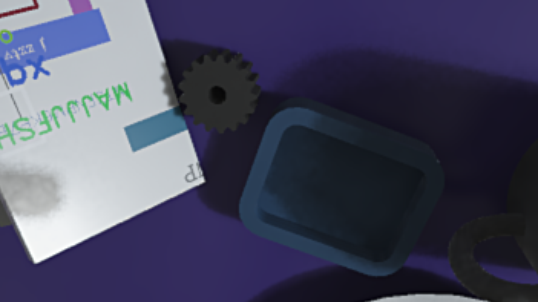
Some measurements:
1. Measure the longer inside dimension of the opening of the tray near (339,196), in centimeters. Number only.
6.9
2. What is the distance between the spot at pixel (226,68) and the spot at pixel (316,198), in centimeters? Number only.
7.5
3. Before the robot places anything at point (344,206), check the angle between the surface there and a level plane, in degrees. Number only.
0
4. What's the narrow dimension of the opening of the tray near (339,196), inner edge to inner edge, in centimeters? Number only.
5.0
